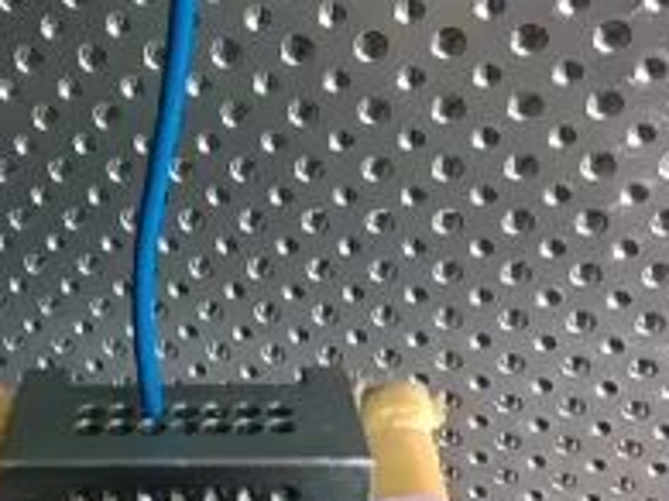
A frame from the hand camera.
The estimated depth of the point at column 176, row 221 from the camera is 0.332 meters.
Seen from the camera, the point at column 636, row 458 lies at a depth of 0.382 meters.
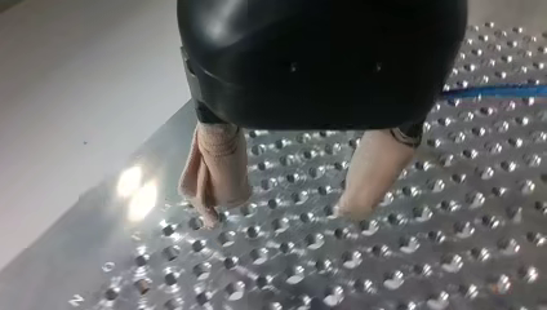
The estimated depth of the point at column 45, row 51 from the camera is 0.348 meters.
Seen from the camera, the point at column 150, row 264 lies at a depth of 0.195 meters.
